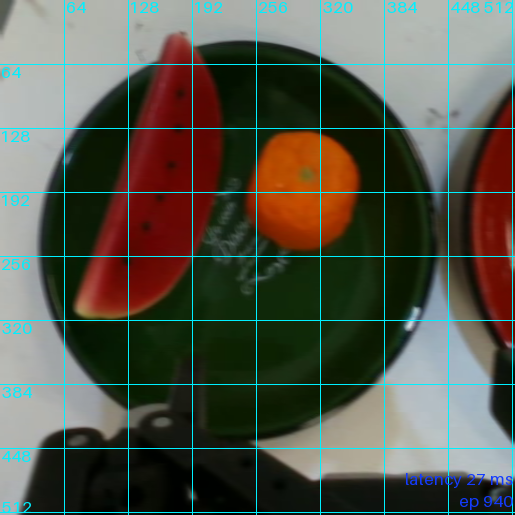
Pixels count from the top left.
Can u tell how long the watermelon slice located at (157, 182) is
140 millimetres.

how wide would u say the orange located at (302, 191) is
57 millimetres.

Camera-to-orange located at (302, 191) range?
335 millimetres.

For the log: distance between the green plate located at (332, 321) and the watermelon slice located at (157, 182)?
126 millimetres.

